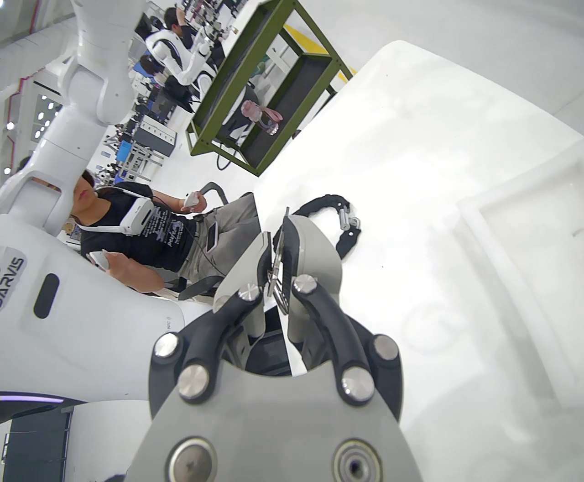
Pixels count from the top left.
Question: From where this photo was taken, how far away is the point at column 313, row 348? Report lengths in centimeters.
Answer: 8.3

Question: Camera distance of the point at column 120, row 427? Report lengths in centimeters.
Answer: 228.2

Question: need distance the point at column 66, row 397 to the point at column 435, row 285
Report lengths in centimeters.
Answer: 56.9

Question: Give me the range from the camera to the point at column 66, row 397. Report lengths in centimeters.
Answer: 28.5

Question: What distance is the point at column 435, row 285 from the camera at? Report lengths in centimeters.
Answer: 32.0

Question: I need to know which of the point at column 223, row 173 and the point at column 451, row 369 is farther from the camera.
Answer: point at column 223, row 173

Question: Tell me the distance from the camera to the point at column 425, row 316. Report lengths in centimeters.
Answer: 31.6

